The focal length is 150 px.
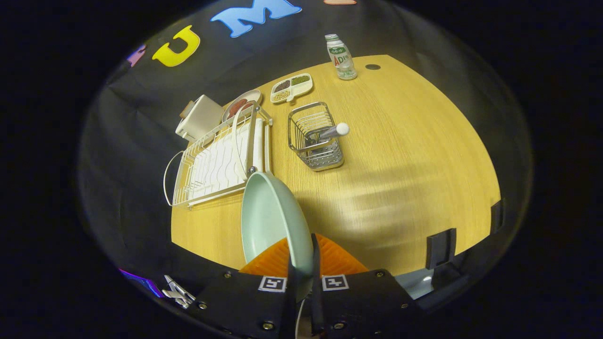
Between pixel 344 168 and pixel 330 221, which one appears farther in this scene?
pixel 344 168

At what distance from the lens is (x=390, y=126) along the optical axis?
263 millimetres

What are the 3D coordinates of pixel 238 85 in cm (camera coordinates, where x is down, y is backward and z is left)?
(-49.3, -63.3, 32.2)

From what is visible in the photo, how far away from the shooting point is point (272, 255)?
0.095 meters

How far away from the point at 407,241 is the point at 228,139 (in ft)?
1.825

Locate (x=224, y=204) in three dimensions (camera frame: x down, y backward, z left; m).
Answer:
(0.101, -0.359, 0.201)

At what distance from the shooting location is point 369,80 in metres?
0.351

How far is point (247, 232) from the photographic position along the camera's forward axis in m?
0.231

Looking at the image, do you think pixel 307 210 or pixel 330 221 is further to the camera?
pixel 307 210

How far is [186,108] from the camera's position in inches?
18.26

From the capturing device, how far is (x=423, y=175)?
0.197 meters

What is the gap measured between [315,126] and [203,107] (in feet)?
1.625

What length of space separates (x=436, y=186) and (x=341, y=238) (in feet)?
0.608

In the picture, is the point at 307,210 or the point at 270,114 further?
the point at 270,114

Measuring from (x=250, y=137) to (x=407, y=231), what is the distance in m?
0.349

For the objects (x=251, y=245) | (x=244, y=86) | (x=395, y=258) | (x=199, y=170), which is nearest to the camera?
(x=395, y=258)

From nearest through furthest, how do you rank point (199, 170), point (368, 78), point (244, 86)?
1. point (368, 78)
2. point (199, 170)
3. point (244, 86)

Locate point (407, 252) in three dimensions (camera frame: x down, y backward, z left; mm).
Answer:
(142, -158, -158)

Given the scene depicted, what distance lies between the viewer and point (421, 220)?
0.555ft

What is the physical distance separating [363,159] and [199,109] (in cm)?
61.3

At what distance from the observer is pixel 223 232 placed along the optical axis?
0.319 m

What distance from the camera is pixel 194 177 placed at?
0.480 metres

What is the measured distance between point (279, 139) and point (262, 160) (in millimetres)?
74
